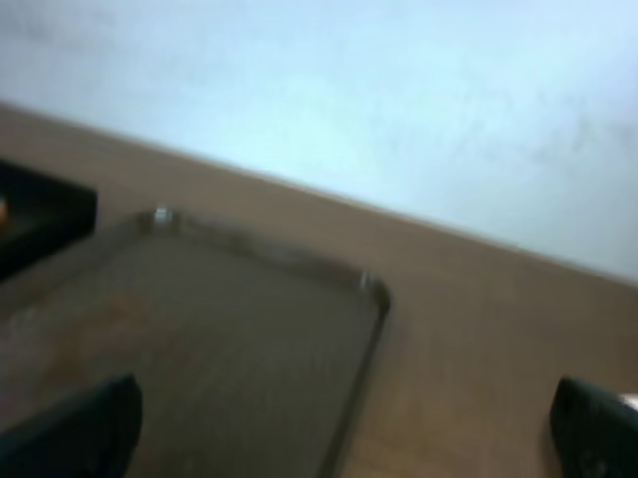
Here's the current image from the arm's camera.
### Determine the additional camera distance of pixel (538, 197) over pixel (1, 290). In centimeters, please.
21.6 cm.

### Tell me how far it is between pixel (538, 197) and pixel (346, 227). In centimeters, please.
27.0 cm.

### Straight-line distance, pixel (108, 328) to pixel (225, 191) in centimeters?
29.1 cm.

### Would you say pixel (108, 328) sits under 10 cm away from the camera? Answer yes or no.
No.

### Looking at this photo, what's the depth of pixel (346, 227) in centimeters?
57.9 cm.

